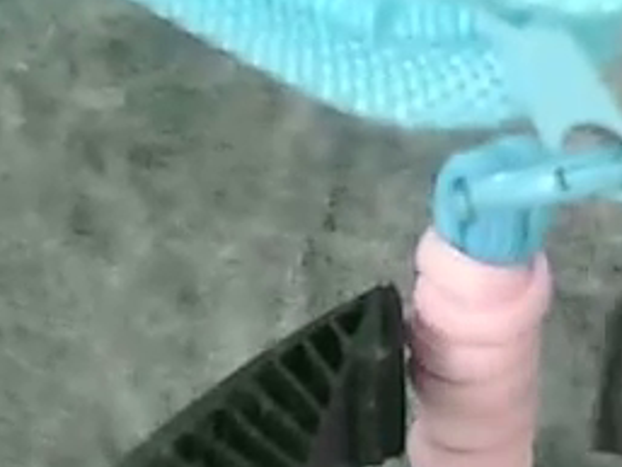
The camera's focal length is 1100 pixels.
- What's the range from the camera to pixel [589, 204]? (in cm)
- About 16.7 centimetres
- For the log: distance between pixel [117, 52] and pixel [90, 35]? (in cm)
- About 0.5 centimetres
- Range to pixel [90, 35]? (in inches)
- About 6.9 inches
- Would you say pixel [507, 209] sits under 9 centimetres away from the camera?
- No
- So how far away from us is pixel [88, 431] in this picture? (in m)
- About 0.175 metres
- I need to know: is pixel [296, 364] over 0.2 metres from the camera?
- No
